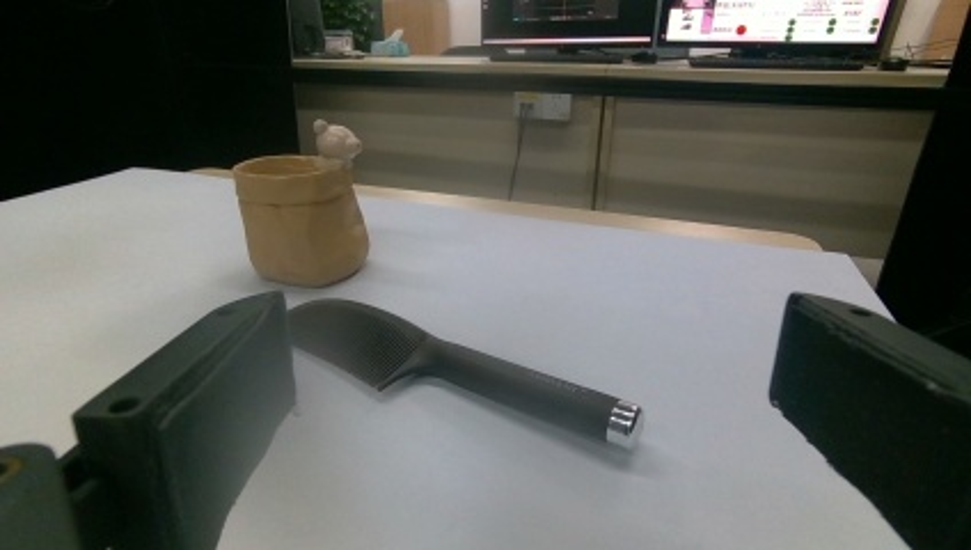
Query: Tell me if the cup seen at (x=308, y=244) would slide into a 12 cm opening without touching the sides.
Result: Yes
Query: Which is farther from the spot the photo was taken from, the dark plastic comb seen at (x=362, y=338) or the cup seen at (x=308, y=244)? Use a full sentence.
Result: Between the dark plastic comb seen at (x=362, y=338) and the cup seen at (x=308, y=244), the one lying at greater depth is the cup.
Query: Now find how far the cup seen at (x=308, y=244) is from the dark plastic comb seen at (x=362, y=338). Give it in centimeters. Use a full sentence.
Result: A straight line from the dark plastic comb seen at (x=362, y=338) to the cup seen at (x=308, y=244) would be 9.2 cm long.
